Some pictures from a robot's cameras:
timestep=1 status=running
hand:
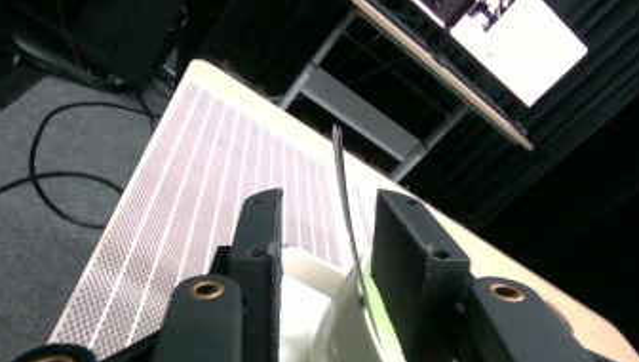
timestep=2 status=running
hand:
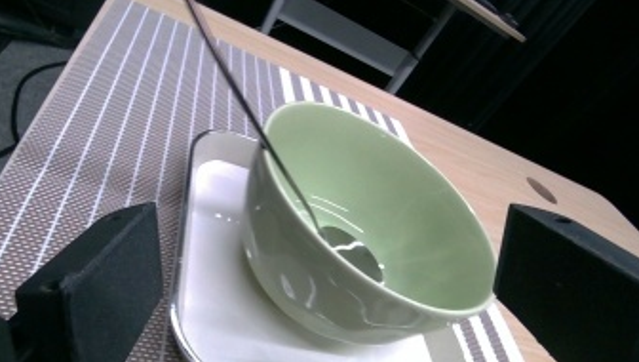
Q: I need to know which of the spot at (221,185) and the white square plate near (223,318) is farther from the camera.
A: The spot at (221,185).
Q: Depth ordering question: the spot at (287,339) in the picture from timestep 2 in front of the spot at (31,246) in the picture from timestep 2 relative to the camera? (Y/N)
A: N.
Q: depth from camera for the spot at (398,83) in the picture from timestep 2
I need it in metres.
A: ~2.18 meters.
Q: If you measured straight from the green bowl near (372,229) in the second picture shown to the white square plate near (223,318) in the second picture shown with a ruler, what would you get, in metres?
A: ~0.11 meters.
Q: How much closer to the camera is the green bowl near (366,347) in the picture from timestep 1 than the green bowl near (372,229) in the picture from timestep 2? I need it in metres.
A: 0.10 meters.
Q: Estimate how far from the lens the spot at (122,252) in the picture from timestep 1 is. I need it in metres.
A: ~0.19 meters.
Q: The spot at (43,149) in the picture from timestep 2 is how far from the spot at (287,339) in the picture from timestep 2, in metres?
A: ~0.15 meters.
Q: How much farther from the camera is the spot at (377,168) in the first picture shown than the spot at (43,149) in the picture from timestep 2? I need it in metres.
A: 2.47 meters.
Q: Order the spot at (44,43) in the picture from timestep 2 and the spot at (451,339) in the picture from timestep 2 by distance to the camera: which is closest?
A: The spot at (451,339) in the picture from timestep 2.
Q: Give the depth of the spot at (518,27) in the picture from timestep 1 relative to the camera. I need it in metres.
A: ~1.93 meters.
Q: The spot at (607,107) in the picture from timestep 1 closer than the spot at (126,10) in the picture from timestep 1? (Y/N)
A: N.
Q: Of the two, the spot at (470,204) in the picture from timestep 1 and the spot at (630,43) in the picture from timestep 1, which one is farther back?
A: The spot at (470,204) in the picture from timestep 1.
